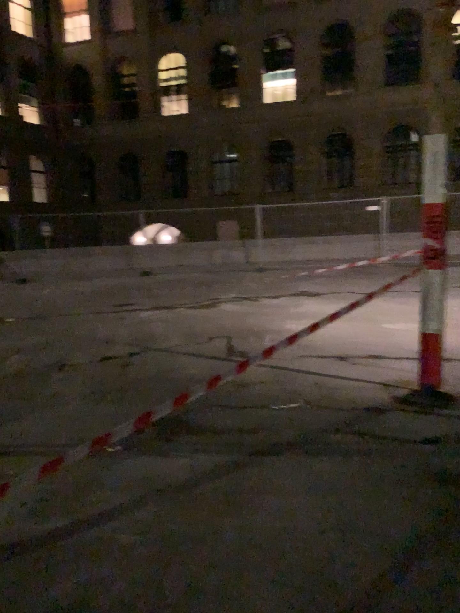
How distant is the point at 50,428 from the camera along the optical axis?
3828 mm

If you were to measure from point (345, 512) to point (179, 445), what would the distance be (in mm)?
1300

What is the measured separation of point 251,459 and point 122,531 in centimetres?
93

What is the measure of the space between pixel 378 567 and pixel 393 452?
1072 mm

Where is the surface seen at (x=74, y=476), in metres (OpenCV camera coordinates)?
(-0.94, 1.07, 3.09)

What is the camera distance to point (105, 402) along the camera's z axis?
172 inches

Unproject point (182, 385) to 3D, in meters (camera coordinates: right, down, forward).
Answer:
(-0.43, 0.79, 4.69)

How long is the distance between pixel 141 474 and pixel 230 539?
885mm

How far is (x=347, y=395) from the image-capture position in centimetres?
414

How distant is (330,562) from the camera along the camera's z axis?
2145 mm

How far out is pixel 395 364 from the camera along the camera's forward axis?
4.89 metres

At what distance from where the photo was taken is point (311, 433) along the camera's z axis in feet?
11.3

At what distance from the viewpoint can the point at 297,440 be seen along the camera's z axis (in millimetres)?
3354

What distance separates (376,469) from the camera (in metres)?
2.89

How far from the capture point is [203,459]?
10.4 ft

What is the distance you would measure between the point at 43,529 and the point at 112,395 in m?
2.03

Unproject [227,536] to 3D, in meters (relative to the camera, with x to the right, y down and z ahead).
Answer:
(-0.01, 1.10, 2.38)
